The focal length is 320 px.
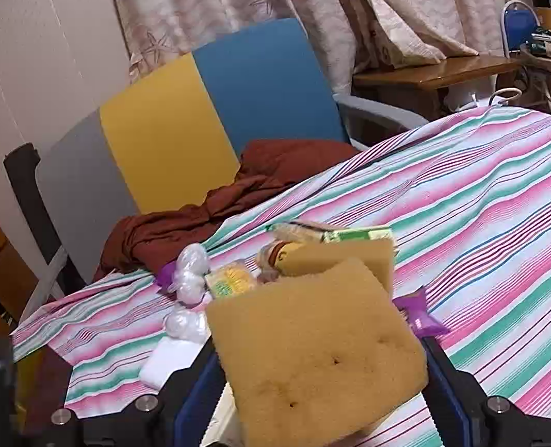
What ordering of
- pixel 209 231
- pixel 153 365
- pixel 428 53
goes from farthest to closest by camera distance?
pixel 428 53, pixel 209 231, pixel 153 365

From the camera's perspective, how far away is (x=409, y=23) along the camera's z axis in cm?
96.8

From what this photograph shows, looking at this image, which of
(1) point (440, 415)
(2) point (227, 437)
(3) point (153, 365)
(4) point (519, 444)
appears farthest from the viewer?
(3) point (153, 365)

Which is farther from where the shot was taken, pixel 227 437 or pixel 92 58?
pixel 92 58

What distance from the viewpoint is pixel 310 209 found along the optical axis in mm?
452

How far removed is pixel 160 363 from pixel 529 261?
373 millimetres

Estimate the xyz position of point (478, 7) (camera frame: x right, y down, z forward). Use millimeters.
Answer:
(892, -1073, 1014)

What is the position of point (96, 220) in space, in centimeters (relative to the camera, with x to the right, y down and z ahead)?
(-65.0, -2.5, 102.1)

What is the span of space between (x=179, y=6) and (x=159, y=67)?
0.26 metres

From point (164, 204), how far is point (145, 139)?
9.07 inches

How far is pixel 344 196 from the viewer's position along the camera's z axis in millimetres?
450

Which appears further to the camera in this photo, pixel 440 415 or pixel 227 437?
pixel 227 437

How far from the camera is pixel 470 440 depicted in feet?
0.17

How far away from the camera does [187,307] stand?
37.7 cm

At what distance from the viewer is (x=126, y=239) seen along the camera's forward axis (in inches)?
19.37

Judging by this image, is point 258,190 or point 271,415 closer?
point 271,415

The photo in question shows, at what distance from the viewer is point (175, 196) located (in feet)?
3.38

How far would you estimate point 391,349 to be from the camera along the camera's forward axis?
9.0cm

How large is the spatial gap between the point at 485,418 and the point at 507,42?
6.256ft

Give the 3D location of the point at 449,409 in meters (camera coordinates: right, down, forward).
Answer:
(0.046, 0.050, 0.066)

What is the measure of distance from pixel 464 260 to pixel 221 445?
260 millimetres

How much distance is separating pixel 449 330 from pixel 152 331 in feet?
1.09

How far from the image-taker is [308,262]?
21.8 centimetres
